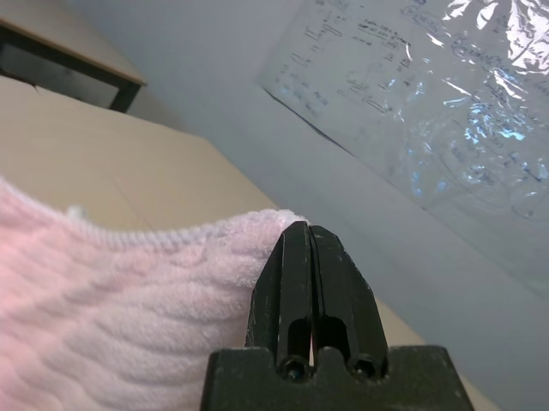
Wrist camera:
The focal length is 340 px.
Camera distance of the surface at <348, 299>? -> 8.1 centimeters
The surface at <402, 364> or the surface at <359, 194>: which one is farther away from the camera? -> the surface at <359, 194>
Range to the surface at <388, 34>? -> 104.2 centimeters
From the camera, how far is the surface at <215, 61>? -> 138.6 centimeters
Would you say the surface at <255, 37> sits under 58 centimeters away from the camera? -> no
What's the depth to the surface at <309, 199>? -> 122.0 centimeters
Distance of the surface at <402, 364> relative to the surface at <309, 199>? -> 116.5 centimeters
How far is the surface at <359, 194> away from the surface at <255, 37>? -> 73.3 centimeters
